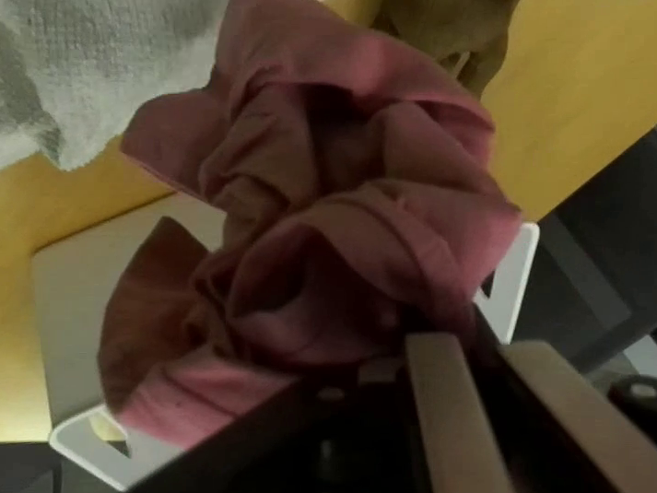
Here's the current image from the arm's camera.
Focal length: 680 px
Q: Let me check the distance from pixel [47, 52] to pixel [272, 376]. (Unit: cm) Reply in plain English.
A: The 3D distance between pixel [47, 52] and pixel [272, 376] comes to 30.6 cm.
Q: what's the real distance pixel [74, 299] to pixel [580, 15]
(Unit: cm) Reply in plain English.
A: The direct distance between pixel [74, 299] and pixel [580, 15] works out to 48.8 cm.
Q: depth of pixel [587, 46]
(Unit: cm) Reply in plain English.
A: The distance between the lens and pixel [587, 46] is 63.9 cm.
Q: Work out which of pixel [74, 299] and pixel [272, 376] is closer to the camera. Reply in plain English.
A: Between pixel [74, 299] and pixel [272, 376], the one more in the foreground is pixel [272, 376].
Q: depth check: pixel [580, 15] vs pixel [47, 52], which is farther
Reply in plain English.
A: Of the two, pixel [580, 15] and pixel [47, 52], the farther is pixel [580, 15].
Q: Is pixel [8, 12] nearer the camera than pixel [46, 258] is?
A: yep
